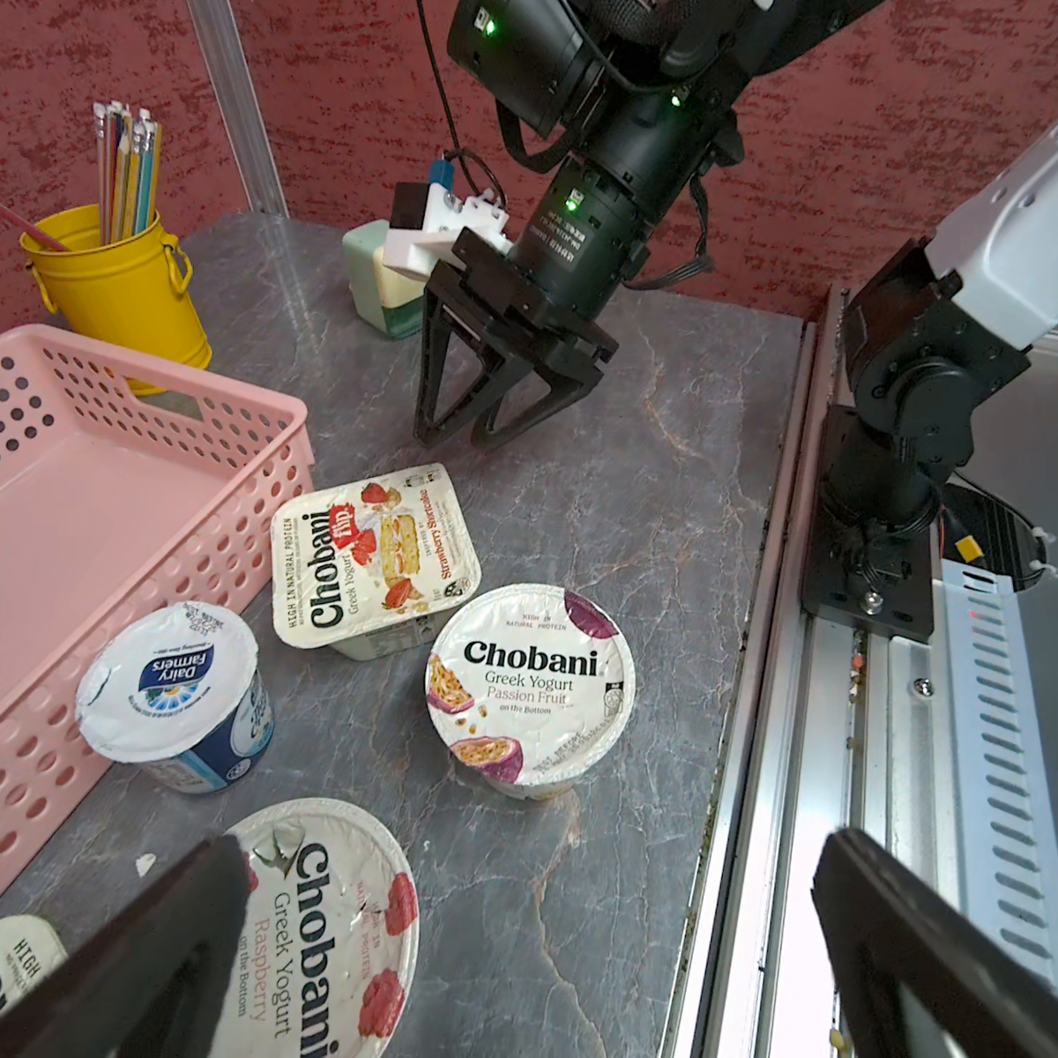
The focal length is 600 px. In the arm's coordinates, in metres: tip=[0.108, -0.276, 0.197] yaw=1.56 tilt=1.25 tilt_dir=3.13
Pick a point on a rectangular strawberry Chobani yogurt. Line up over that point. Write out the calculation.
Rectangular strawberry Chobani yogurt: pixel (376, 563)
Where the gripper would land: (535, 1032)
Offset right in the image ≈ -0.088 m
Offset up in the image ≈ 0.192 m
Image right, in the arm's axes = (cos(yaw), sin(yaw)) = (cos(1.56), sin(1.56)) = (0.011, 1.000)
Image up, in the arm's axes = (-sin(yaw), cos(yaw)) = (-1.000, 0.011)
Move = offset right × image right + offset up × image up = -0.088 × (0.011, 1.000) + 0.192 × (-1.000, 0.011) = (-0.193, -0.086) m
Target = tip + move = (0.108, -0.276) + (-0.193, -0.086) = (-0.085, -0.362) m
Distance to move = √((-0.193)² + (-0.086)²) = 0.211 m
Lined up before the move (within 0.02 m)? 0.211 ≥ 0.02, so no
